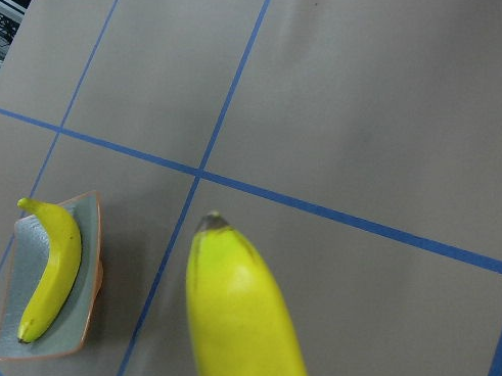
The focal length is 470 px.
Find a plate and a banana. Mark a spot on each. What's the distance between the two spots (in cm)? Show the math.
Plate: at (63, 338), depth ≈ 60.5 cm
Banana: at (252, 308), depth ≈ 15.4 cm
Difference across the image ≈ 31.4 cm
Depth difference = 60.5 - 15.4 = 45.1 cm
Total distance = √(difference across the image² + depth difference²) = √(31.4² + 45.1²) = 55.0 cm
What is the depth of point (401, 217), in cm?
45.0
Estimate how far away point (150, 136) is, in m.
0.716
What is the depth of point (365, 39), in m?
0.539
